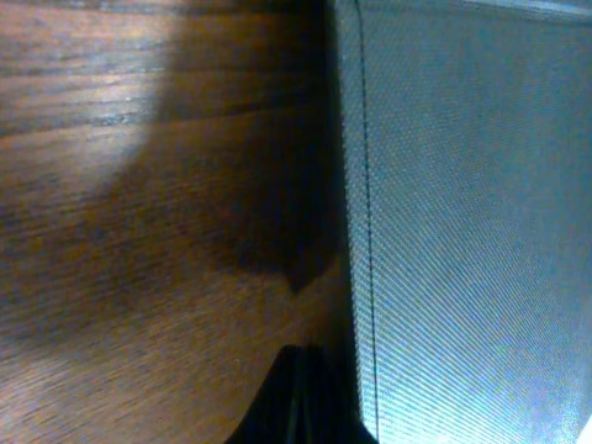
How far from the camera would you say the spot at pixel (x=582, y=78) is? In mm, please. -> about 125 mm
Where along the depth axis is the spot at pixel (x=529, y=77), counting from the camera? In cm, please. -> about 10.6 cm
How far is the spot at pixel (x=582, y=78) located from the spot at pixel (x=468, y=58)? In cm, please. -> about 6.6 cm
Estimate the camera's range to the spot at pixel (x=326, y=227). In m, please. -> about 0.100 m
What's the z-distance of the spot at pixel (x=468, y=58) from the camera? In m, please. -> about 0.088 m
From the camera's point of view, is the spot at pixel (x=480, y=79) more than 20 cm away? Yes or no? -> no
